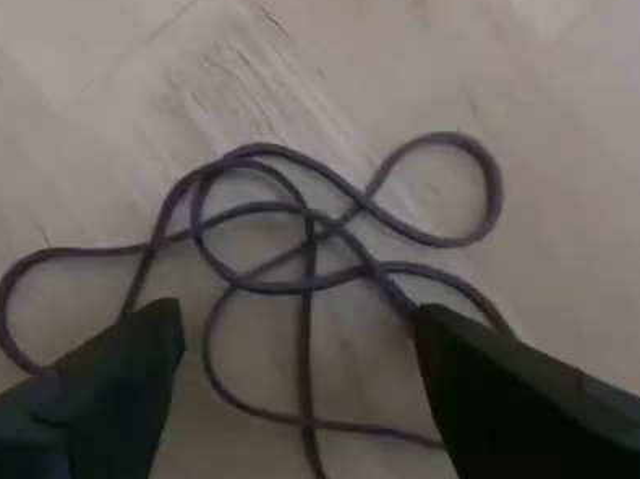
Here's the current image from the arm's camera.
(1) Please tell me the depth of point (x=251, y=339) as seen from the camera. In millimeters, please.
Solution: 89 millimeters
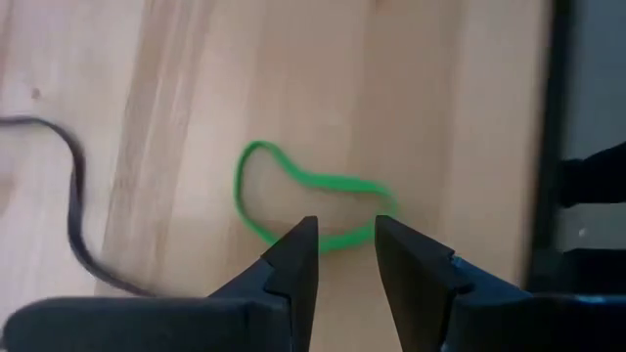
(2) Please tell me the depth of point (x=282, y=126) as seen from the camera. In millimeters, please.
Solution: 140 millimeters
